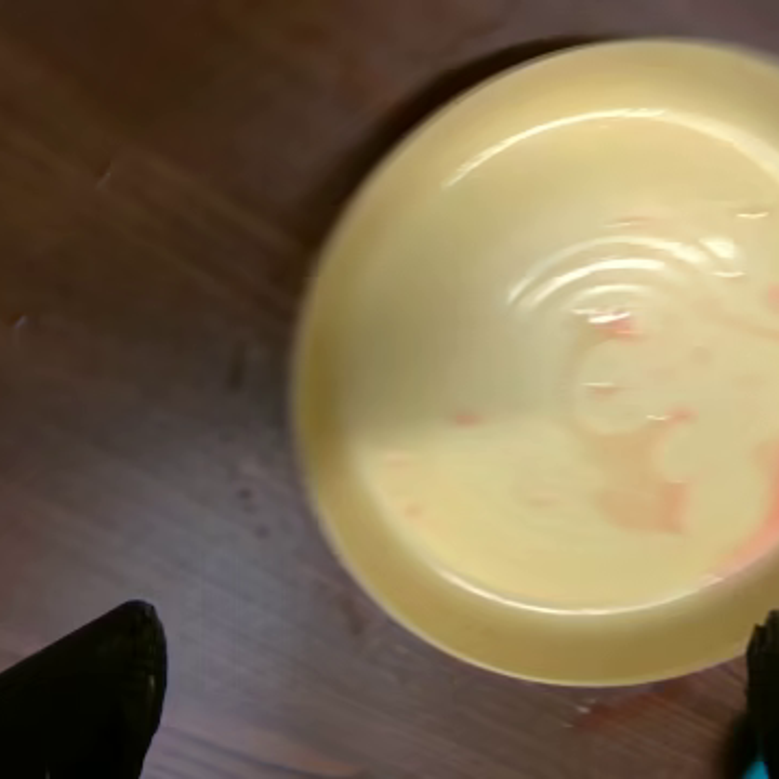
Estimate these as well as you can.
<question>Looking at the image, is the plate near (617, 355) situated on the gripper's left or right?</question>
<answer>Right.</answer>
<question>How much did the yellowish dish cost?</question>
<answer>I can't tell what the dish cost from a photo.</answer>
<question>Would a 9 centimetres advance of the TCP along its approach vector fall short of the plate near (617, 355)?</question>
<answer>Yes.</answer>
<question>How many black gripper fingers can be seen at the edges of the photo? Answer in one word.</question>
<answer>Two</answer>
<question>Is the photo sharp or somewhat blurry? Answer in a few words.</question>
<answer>Somewhat blurry.</answer>
